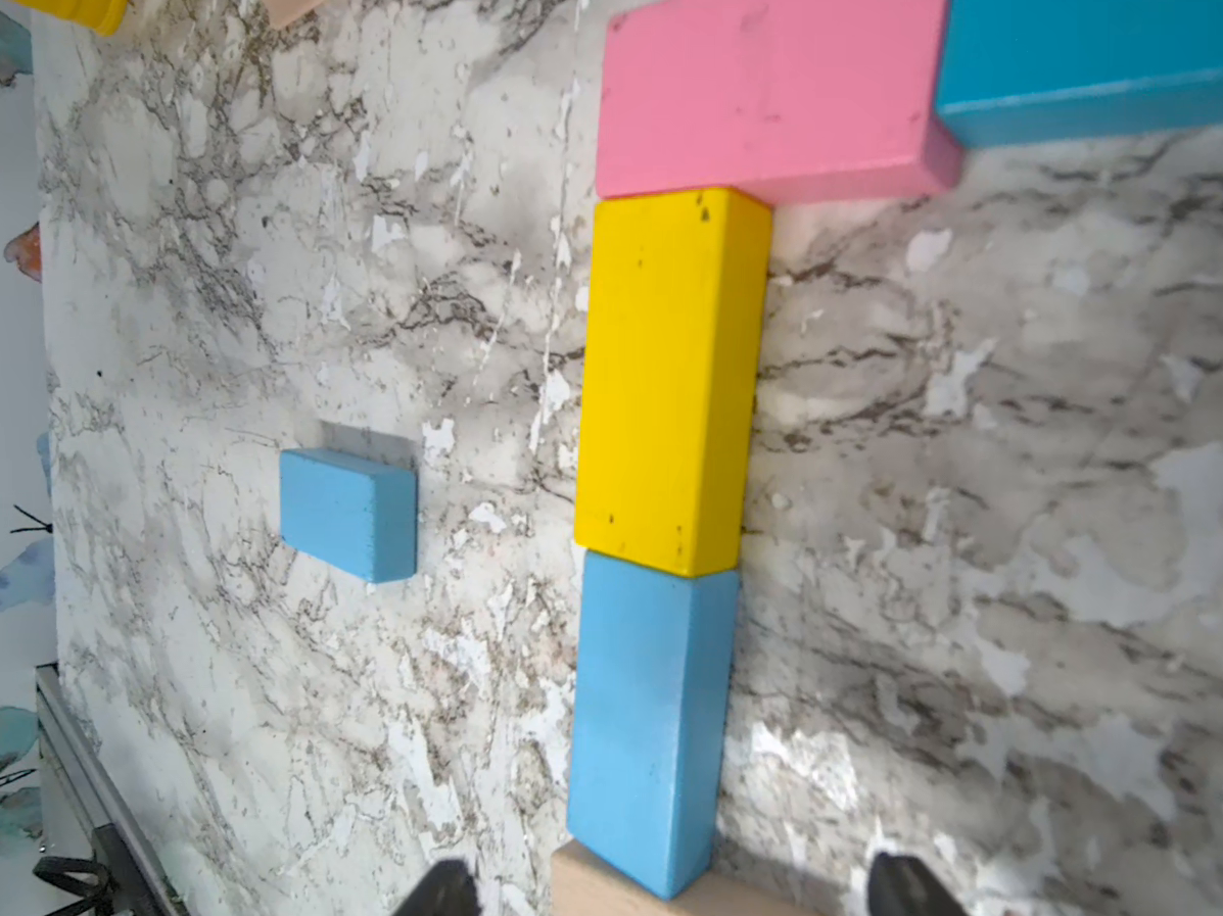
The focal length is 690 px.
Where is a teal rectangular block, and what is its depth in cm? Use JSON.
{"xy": [348, 501], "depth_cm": 19.4}
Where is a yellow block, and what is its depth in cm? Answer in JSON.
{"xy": [683, 246], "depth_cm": 11.4}
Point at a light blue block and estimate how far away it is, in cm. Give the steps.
Position in the image: (655, 633)
Opposite edges: (635, 881), (661, 571)
Size in the image = sqrt((661 - 635)**2 + (881 - 571)**2) = 311 px
Real size ~ 5.8 cm
Depth = focal length * real size / size in the image = 690 * 5.8 / 311 = 12.9 cm
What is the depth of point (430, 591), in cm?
19.6
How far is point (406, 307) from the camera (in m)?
0.19
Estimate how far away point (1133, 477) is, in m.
0.09
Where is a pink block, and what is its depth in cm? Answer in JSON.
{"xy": [770, 80], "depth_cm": 10.2}
